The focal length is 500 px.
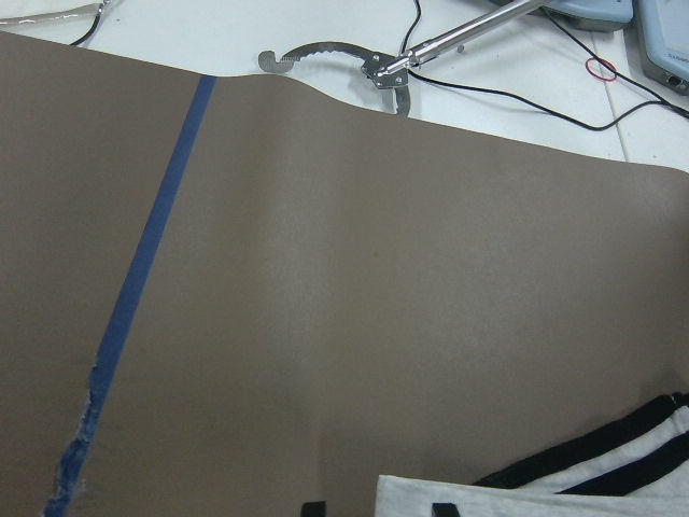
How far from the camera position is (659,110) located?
59.1 centimetres

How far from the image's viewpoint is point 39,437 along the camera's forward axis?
20.6 cm

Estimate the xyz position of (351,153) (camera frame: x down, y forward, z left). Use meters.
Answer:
(-0.069, 0.320, -0.004)

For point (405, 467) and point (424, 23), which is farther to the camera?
point (424, 23)

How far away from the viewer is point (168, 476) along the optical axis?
0.207 m

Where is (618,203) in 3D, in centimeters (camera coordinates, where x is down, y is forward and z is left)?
(-4.0, 34.3, -18.7)

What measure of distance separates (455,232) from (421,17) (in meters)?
0.402

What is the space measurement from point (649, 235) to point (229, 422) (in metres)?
0.291

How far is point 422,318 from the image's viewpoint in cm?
26.8

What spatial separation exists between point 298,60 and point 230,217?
0.280m

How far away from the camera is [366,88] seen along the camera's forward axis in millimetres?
511

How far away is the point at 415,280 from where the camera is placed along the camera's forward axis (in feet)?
0.918

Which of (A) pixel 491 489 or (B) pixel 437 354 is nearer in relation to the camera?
(A) pixel 491 489

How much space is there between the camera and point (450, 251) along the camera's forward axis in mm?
295

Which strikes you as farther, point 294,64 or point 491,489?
point 294,64

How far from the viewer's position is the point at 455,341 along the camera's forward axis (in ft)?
0.869

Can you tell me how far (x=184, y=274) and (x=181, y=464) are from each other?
0.092m

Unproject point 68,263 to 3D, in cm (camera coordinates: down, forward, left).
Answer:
(0.1, 24.7, 13.6)

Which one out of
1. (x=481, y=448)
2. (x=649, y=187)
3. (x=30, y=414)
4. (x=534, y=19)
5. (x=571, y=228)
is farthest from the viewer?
(x=534, y=19)

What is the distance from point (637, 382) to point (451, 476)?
0.124 m

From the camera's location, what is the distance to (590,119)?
559mm

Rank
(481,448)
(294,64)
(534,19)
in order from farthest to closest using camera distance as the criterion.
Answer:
1. (534,19)
2. (294,64)
3. (481,448)

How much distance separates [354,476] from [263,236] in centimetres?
13.1
